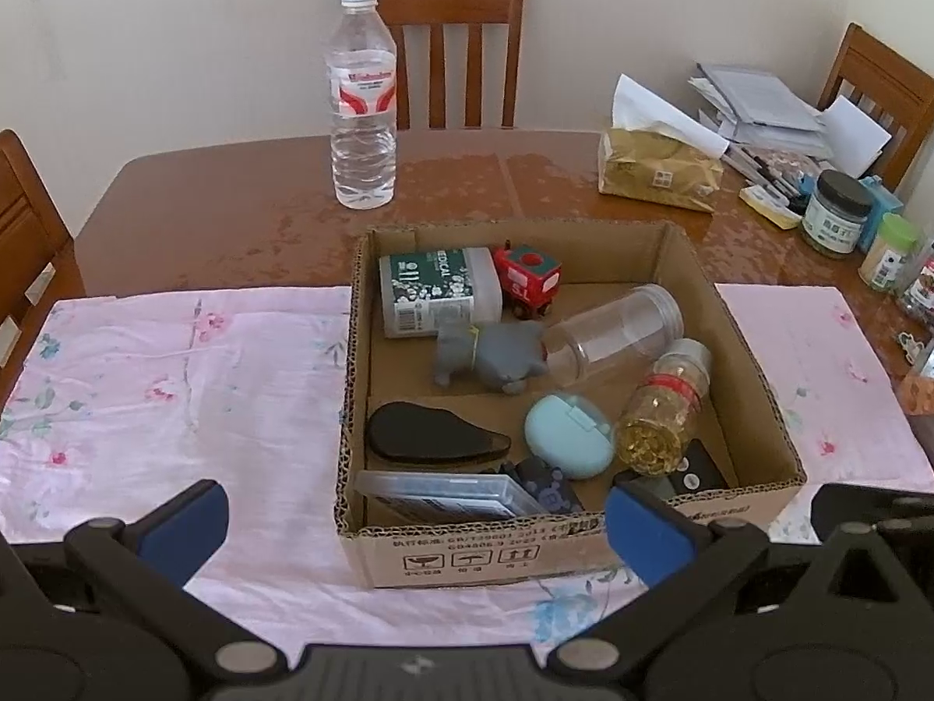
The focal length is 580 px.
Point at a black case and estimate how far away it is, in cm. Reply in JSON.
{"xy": [432, 433], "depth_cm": 34.7}
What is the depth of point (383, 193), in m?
0.563
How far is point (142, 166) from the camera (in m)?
0.653
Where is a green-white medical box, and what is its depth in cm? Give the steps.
Pixel: (436, 292)
Edge pixels: (380, 298), (500, 286)
Size in pixels = √((500 - 380)² + (298 - 286)²) = 121 px
Actual size ≈ 8.3 cm
Depth = focal length · actual size / size in pixels = 580 · 8.3 / 121 = 39.8 cm
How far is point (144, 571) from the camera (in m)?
0.076
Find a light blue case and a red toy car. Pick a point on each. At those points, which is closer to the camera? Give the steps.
Light blue case: at (569, 433), depth ≈ 33.5 cm
Red toy car: at (527, 277), depth ≈ 40.3 cm
Comparison: 33.5 < 40.3
Closer: light blue case
